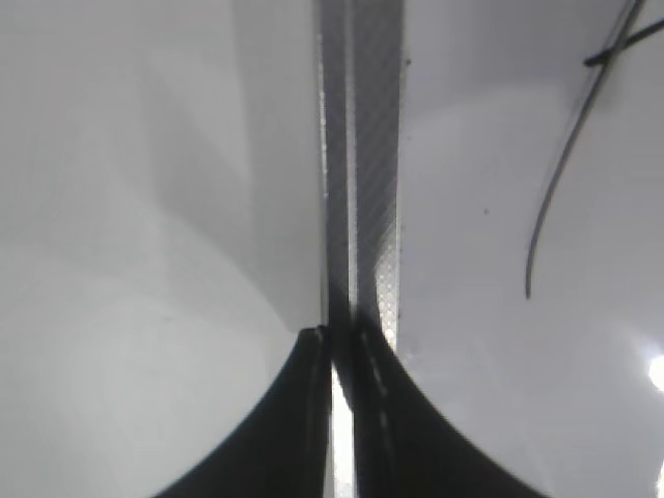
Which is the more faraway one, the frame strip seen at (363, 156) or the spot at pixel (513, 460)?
the spot at pixel (513, 460)
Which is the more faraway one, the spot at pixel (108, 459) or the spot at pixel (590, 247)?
the spot at pixel (108, 459)
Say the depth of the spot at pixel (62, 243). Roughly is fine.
0.12 meters
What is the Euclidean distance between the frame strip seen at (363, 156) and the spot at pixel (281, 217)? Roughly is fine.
0.04 meters
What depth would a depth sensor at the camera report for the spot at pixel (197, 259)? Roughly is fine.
0.13 meters
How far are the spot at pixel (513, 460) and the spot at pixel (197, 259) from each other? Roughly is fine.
0.10 meters
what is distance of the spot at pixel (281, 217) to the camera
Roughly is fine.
0.12 meters
